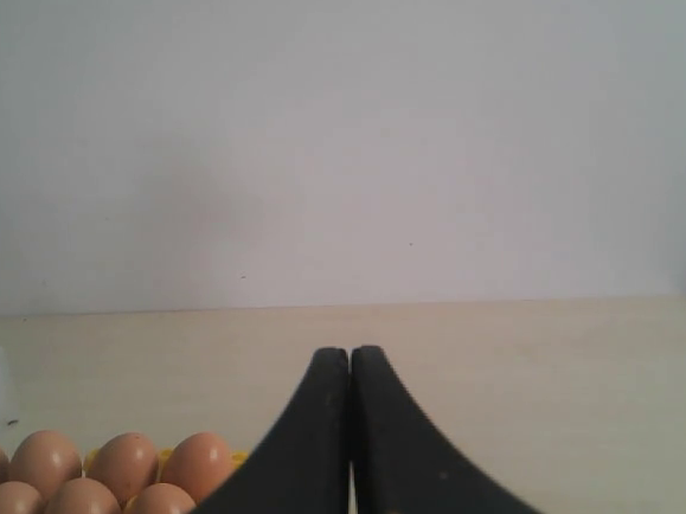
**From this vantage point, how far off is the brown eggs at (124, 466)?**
Looks like 374mm.

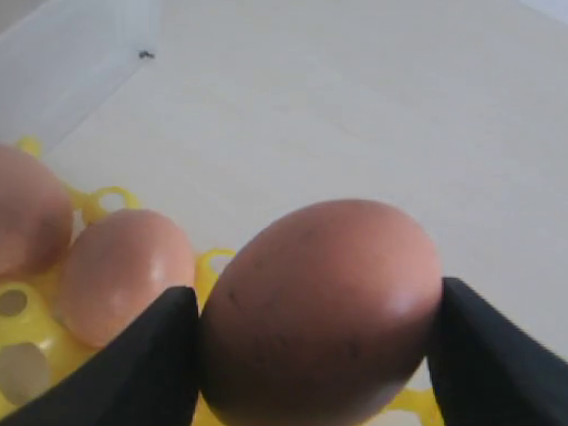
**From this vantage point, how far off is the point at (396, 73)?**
Looks like 334mm.

